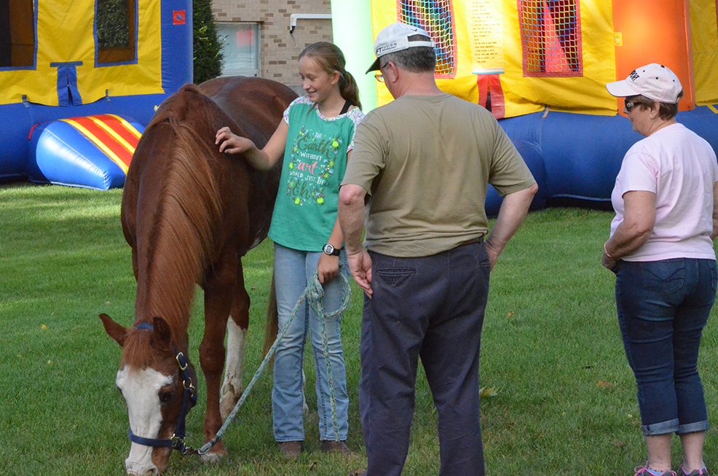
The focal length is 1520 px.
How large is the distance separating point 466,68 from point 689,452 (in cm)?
1514

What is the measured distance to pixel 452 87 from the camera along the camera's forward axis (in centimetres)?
2132

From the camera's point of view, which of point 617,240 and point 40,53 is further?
point 40,53

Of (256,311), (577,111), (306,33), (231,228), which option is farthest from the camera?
(306,33)

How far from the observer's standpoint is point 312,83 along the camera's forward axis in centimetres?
703

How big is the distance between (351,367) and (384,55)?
4853 millimetres

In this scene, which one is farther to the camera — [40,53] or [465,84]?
[40,53]

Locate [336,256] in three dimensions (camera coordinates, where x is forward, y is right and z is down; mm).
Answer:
(6831, -103, 82)

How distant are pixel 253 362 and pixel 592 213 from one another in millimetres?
10667

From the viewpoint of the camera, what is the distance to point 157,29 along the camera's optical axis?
28.1 metres

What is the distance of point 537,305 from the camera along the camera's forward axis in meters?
12.6

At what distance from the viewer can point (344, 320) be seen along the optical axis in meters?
12.1

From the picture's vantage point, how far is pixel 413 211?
559 cm

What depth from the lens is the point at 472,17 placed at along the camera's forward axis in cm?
2105

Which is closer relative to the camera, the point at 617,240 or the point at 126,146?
the point at 617,240

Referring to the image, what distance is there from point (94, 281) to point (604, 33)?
8.12m

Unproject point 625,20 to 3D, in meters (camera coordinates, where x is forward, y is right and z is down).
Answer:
(19.05, 3.34, -2.73)

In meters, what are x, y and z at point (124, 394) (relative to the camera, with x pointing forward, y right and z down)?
(6.21, -0.96, 0.64)

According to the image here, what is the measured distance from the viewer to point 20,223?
65.3 feet

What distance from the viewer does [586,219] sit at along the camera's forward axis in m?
19.8

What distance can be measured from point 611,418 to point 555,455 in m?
0.91

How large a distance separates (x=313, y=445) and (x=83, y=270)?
26.5ft

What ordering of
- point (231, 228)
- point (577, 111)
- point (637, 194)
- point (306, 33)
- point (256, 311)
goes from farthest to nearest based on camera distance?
point (306, 33) > point (577, 111) > point (256, 311) > point (231, 228) > point (637, 194)
